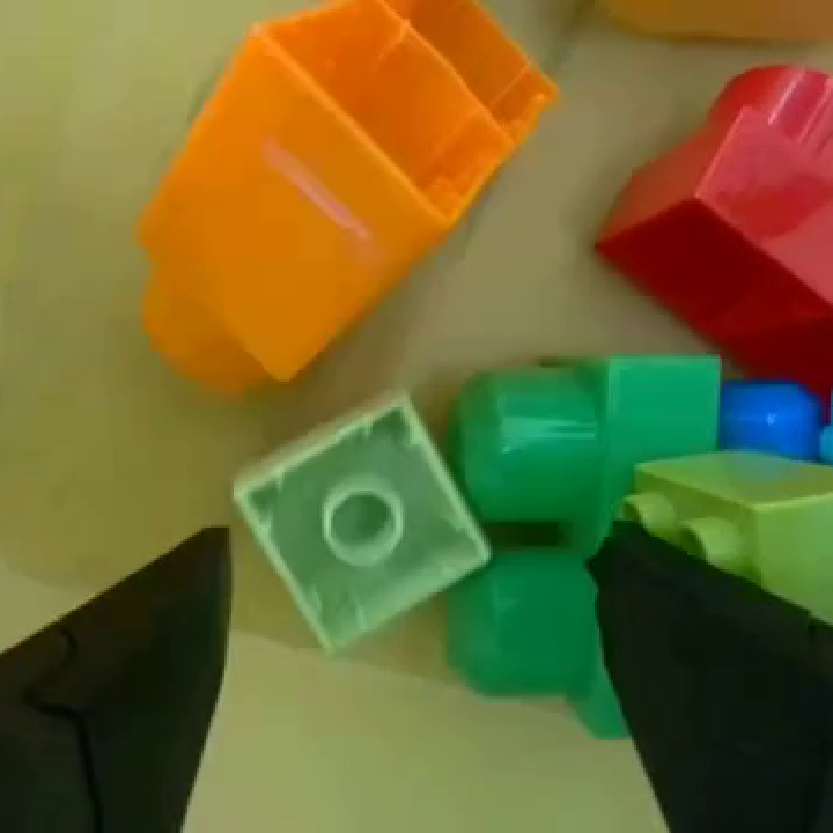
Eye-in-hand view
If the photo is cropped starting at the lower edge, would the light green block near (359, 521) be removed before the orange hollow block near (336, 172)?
Yes

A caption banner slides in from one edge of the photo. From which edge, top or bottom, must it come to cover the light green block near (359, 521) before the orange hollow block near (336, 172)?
Bottom

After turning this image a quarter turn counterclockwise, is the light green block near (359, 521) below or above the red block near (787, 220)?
Below

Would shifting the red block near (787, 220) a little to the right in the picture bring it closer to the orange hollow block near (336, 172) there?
No

